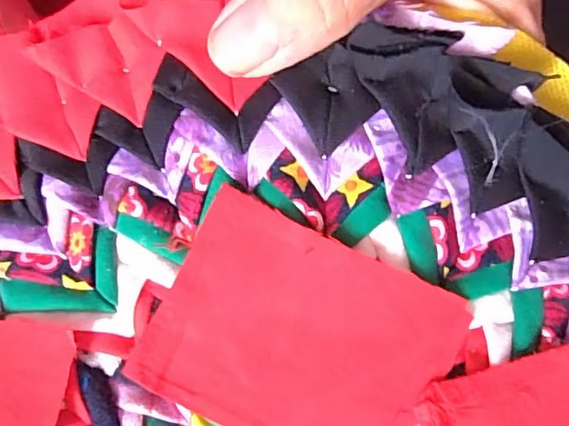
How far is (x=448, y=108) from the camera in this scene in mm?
134

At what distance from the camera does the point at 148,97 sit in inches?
5.61

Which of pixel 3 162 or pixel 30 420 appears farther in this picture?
pixel 3 162

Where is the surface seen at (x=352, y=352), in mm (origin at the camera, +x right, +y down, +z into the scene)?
(17, 35, 126)

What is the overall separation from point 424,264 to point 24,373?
108 millimetres

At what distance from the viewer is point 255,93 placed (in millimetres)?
139

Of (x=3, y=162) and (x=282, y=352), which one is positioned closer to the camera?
(x=282, y=352)

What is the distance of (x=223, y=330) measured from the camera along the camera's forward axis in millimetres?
130

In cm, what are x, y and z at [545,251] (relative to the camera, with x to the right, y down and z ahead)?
(7.0, 1.0, 13.5)

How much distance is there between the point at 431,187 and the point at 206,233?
5.9cm

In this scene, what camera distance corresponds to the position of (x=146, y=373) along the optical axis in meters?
0.128

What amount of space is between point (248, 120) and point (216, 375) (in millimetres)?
66

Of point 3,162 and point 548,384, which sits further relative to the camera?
point 3,162

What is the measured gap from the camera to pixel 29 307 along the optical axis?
14.2 cm

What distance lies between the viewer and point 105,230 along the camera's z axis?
142 millimetres

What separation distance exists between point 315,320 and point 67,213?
0.241 ft

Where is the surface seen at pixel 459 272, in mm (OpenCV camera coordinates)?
(46, 16, 133)

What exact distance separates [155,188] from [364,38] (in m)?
0.065

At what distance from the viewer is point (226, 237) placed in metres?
0.132

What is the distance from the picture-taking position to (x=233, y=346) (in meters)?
0.129
